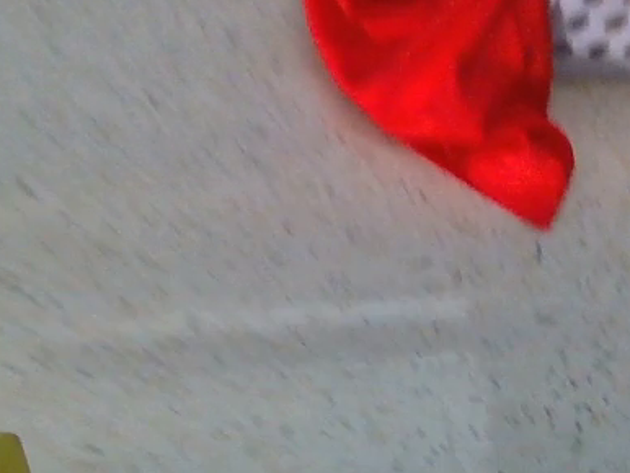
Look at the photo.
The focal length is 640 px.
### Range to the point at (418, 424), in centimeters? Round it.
about 21 centimeters

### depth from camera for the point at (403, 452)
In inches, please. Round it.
about 8 inches

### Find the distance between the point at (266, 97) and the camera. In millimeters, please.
about 259 millimeters

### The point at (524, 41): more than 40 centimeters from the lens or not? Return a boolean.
false

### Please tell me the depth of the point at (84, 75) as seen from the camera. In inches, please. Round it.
about 10 inches

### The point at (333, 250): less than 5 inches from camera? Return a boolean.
false

